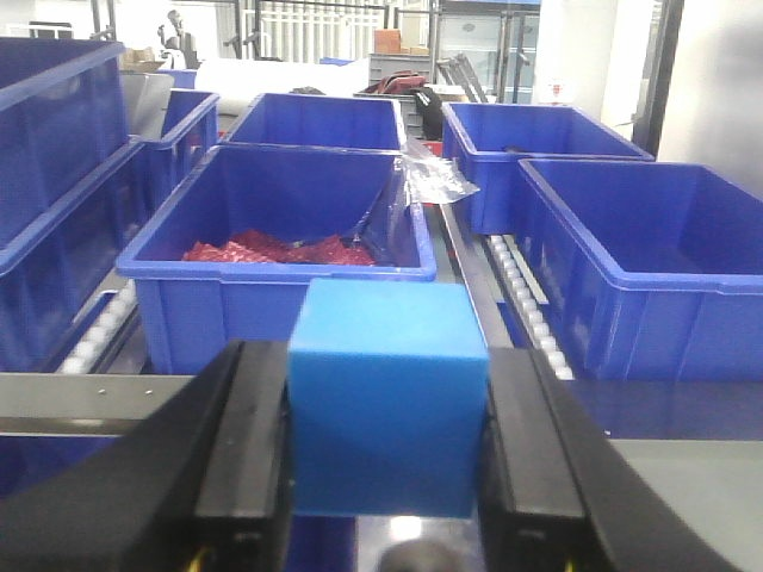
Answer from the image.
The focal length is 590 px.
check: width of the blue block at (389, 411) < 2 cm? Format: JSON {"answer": false}
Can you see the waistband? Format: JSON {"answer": false}
